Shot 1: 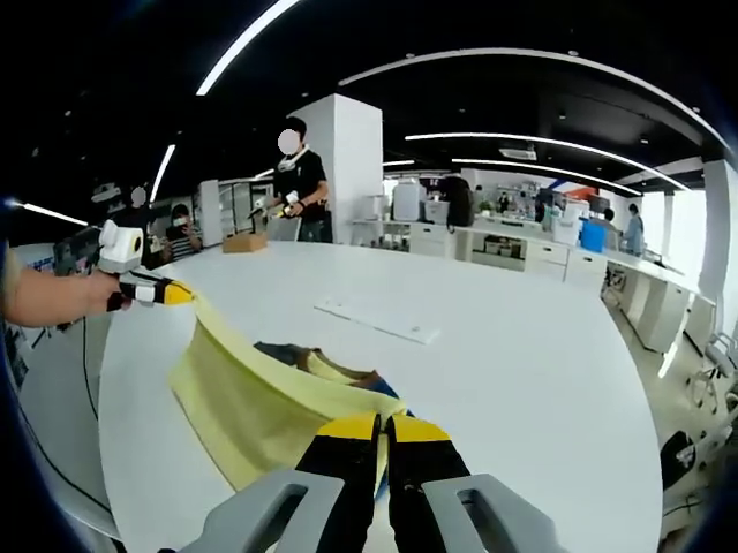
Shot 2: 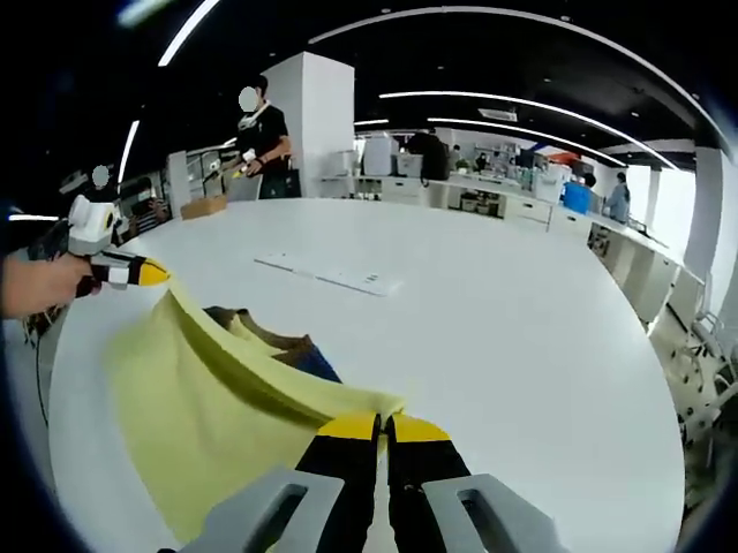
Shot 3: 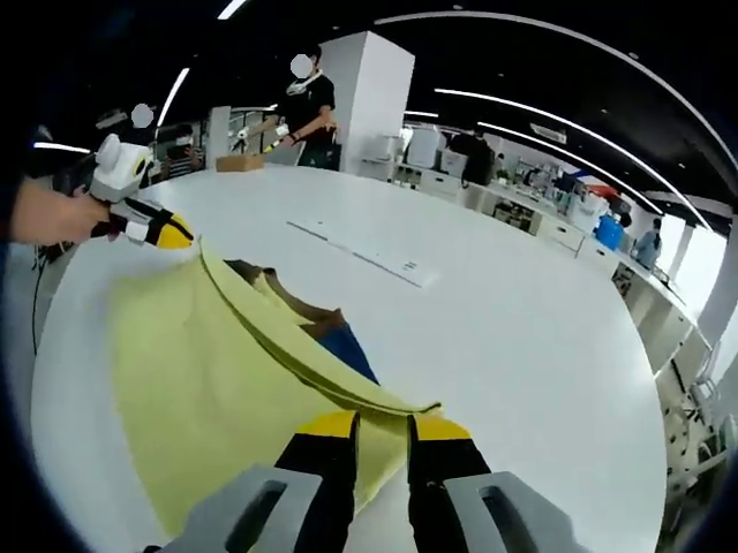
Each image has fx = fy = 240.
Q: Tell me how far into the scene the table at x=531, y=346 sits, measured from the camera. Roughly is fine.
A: 0.24 meters
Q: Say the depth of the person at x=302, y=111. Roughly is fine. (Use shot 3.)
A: 1.14 meters
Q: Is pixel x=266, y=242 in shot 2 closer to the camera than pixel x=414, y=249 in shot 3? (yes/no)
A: No
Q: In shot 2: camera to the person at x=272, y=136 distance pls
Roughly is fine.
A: 1.32 meters
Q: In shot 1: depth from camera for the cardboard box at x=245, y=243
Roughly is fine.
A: 1.28 meters
